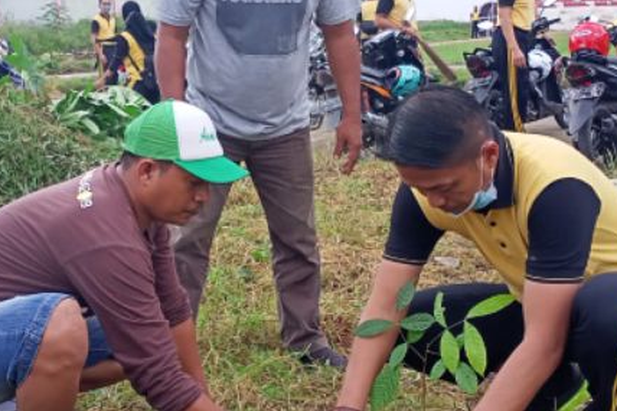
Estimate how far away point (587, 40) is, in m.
5.94
